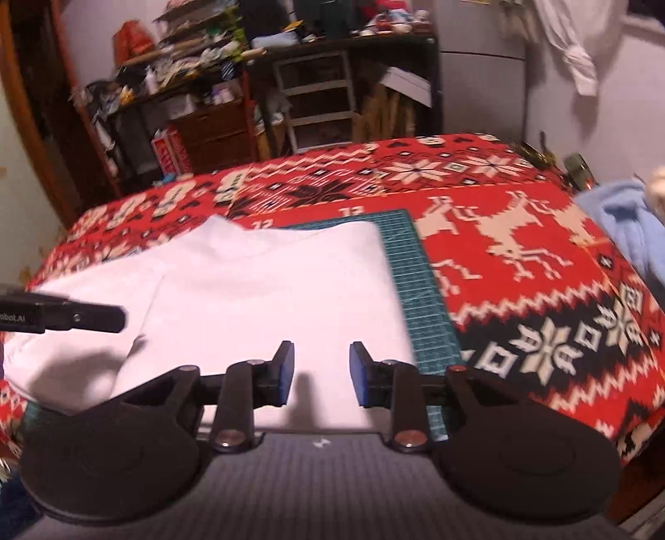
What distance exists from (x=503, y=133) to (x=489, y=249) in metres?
1.591

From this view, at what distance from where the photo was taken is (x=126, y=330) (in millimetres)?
260

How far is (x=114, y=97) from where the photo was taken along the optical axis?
1570 millimetres

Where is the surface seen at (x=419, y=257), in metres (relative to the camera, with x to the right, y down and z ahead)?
(0.094, -0.015, 0.285)

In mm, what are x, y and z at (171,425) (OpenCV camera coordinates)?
(-31, 32, 54)

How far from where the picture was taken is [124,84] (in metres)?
1.526

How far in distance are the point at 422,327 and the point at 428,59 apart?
159.9 cm

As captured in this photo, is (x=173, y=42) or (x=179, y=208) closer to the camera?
(x=179, y=208)

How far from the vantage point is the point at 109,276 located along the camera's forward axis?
1.098 feet

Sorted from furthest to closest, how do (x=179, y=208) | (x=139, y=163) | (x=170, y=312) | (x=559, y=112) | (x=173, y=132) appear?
(x=139, y=163)
(x=173, y=132)
(x=559, y=112)
(x=179, y=208)
(x=170, y=312)

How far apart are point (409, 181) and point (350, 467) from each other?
407mm

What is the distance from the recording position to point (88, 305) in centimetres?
17.0

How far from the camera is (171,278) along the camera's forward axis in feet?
0.924

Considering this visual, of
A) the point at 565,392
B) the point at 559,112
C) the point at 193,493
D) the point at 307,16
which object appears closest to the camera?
the point at 193,493

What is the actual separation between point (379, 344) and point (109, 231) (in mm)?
546

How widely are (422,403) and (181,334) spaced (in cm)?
21.0

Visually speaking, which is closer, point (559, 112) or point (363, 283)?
point (363, 283)

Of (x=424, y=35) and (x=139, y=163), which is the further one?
(x=139, y=163)

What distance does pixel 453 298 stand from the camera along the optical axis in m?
0.241

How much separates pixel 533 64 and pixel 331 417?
1.867m

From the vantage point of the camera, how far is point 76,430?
0.044 metres

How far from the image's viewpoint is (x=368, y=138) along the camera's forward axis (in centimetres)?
165.0

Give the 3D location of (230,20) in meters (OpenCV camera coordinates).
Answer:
(-0.545, -1.518, 1.336)
